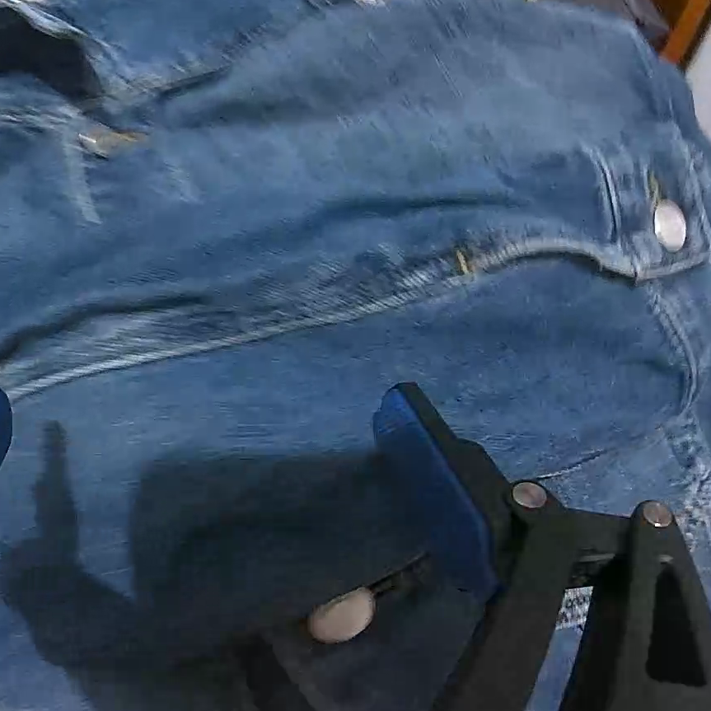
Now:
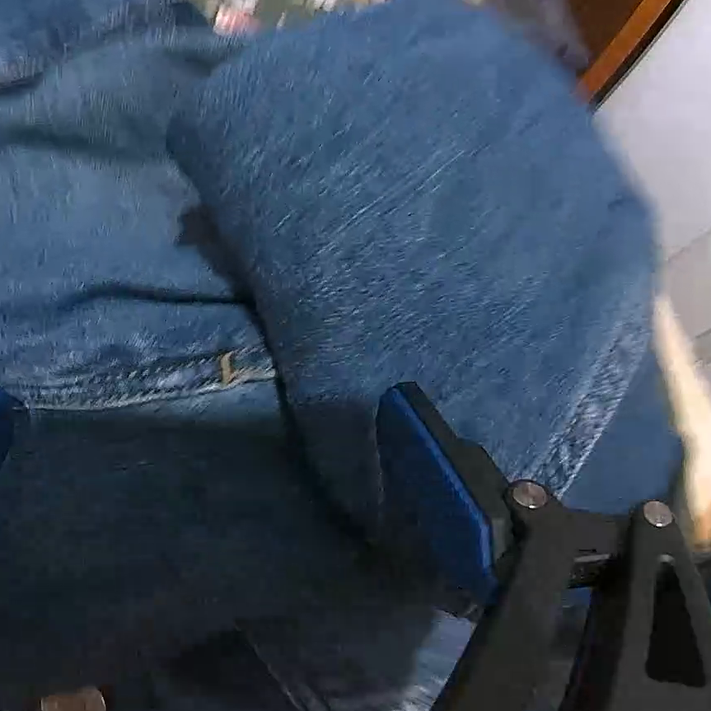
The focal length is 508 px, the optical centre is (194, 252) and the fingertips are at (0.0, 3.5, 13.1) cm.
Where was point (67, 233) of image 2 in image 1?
[283, 187]
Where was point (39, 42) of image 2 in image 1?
[225, 39]
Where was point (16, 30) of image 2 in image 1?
[202, 30]
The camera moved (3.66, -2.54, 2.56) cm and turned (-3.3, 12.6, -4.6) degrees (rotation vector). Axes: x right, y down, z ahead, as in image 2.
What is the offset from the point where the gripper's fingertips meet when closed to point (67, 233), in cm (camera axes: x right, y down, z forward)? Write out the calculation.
Match in image 1: (283, 187)
Lens distortion: small
Corrected for the turn = (283, 187) rotated by (3.3, -12.6, 4.6) degrees = (177, 161)
Parallax in x = 177 - 67 = 110 px
Pixels from centre = 177 - 194 = -17 px
Depth = (focal length * move right - pixels from centre * move ahead) / parallax = (508 * 3.66 - (-17) * 2.56) / 110 = (1859.28 - (-43.52)) / 110 = 1902.8 / 110 = 17.3 cm
Right of the camera: about -4.5 cm
Down from the camera: about -0.6 cm
Offset = (right, down, depth) - fingertips = (-4.5, -0.6, 17.3) - (0.0, 3.5, 13.1) = (-4.5, -4.1, 4.2) cm
If I closed now, would that point be between the fingertips? no
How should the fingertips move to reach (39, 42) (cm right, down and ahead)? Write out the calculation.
Match in image 1: (225, 39)
Lens distortion: too large to triangulate
Depth: about 18.2 cm
Right of the camera: about -6.1 cm
Down from the camera: about -8.3 cm
Offset = (right, down, depth) - fingertips = (-6.1, -8.3, 18.2) - (0.0, 3.5, 13.1) = (-6.1, -11.8, 5.1) cm
If I closed now, would that point be between the fingertips? no
